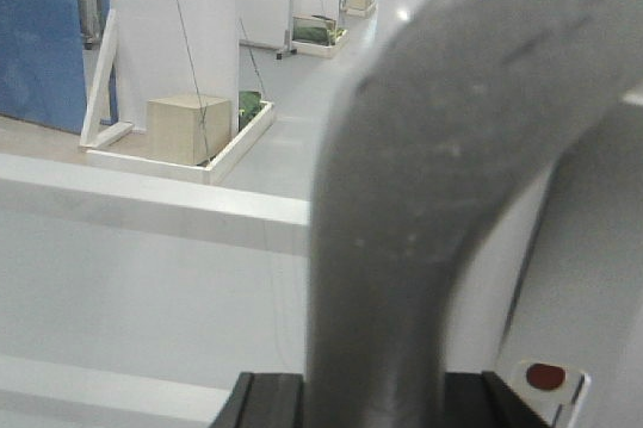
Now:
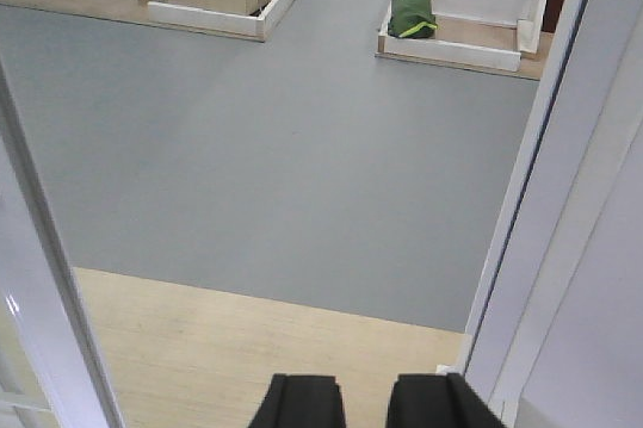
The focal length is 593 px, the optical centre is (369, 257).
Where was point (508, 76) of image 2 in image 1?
hidden
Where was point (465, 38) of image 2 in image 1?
hidden
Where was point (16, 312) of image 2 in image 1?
out of view
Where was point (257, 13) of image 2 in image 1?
[204, 164]
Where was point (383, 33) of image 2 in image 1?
hidden
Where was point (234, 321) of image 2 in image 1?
out of view
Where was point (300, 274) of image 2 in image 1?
out of view
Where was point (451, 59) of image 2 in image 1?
hidden
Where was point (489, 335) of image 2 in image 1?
out of view
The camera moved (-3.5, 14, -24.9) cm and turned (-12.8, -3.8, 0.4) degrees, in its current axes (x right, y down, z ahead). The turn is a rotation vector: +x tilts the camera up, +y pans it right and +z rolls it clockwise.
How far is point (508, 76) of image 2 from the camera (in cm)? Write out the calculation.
In image 1: hidden, so can't triangulate
Depth ≈ 257.8 cm
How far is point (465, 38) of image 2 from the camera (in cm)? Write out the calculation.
In image 1: hidden, so can't triangulate
Depth ≈ 276.7 cm
